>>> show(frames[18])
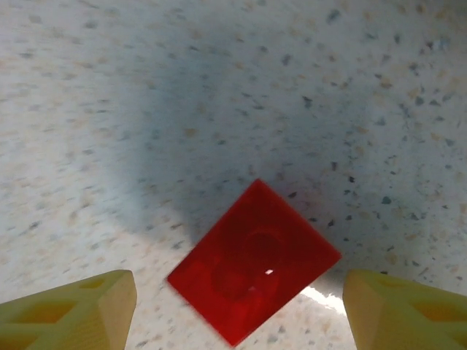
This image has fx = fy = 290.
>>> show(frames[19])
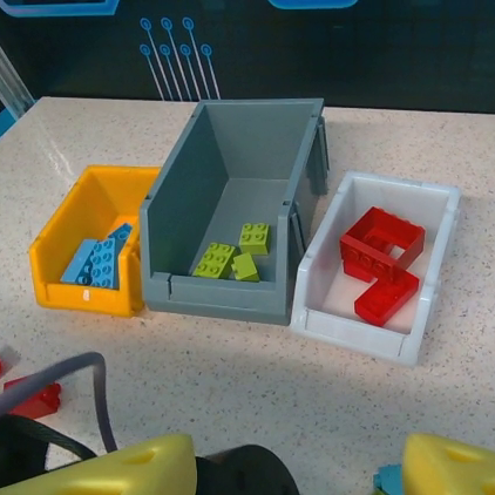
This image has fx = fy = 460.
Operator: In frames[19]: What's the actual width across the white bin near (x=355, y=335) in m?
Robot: The white bin near (x=355, y=335) measures 0.120 m across.
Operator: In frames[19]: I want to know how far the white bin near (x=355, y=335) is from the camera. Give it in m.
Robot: The z-distance from the camera to the white bin near (x=355, y=335) is 0.416 m.
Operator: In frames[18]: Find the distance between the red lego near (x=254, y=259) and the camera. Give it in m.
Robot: From where the picture was taken, the red lego near (x=254, y=259) is about 0.084 m away.
